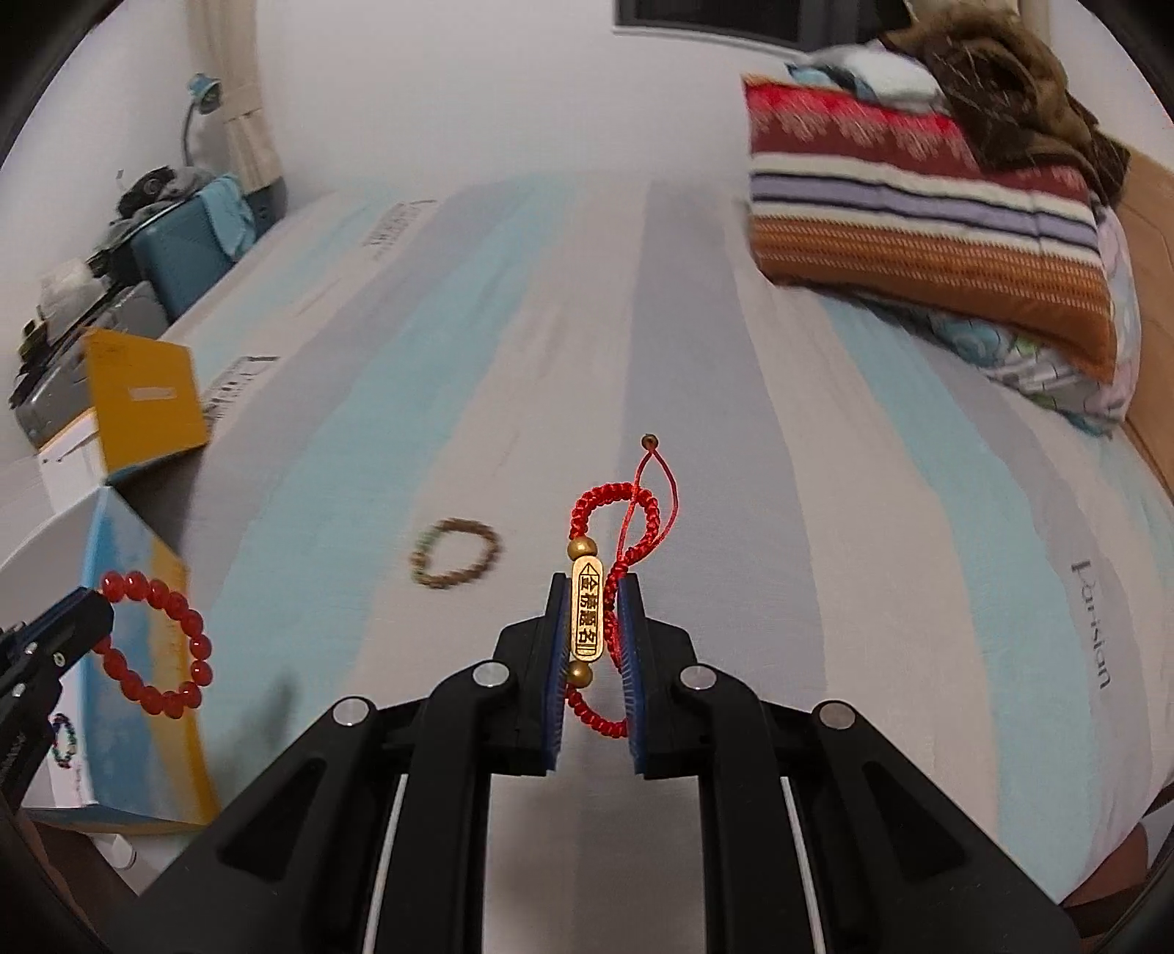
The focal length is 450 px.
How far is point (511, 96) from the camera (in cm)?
74.9
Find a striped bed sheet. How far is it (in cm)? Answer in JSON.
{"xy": [894, 538], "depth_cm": 30.7}
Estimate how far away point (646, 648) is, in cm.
8.7
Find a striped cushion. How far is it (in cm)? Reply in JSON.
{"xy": [882, 200], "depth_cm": 47.5}
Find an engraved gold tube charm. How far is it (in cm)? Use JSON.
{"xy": [588, 571], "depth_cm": 12.3}
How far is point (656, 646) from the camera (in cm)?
8.7
